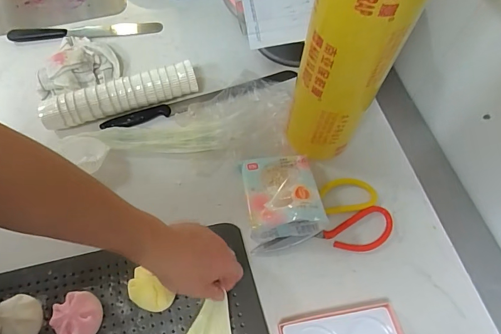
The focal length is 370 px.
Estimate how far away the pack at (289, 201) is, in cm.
55.8
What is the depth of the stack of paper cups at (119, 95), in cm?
66.9
